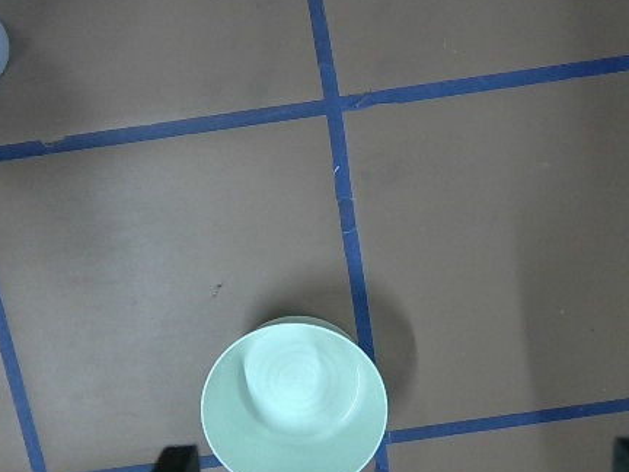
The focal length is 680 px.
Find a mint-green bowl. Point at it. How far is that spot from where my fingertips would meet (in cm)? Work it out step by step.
Where the fingertips would meet: at (402, 456), depth ~ 16.0 cm
Mint-green bowl: at (293, 401), depth ~ 47.5 cm
Ahead = object depth - fingertip depth = 47.5 - 16.0 = 31.5 cm
Right of the fingertips ~ -5.3 cm
Down from the fingertips ~ 7.5 cm
Total distance = sqrt(ahead**2 + right**2 + down**2) = sqrt(31.5**2 + (-5.3)**2 + 7.5**2) = 32.8 cm
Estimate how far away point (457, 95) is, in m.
0.434
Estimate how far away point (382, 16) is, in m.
0.423
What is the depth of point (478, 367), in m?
0.474
